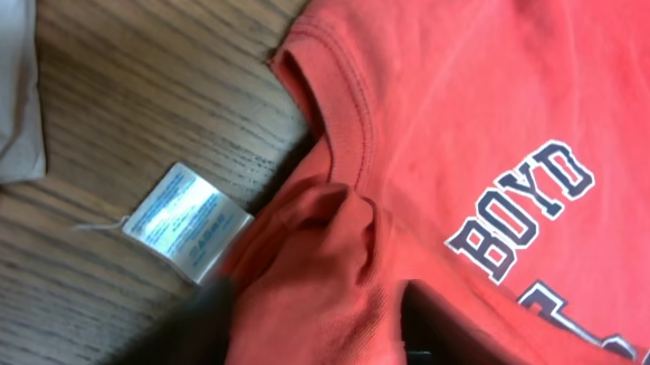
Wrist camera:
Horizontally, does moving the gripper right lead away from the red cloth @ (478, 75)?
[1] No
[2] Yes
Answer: [1] No
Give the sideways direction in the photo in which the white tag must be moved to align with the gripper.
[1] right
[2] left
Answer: [1] right
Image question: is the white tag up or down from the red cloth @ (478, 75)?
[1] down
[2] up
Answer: [1] down
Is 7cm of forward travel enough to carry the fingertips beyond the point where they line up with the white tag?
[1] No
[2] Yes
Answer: [2] Yes
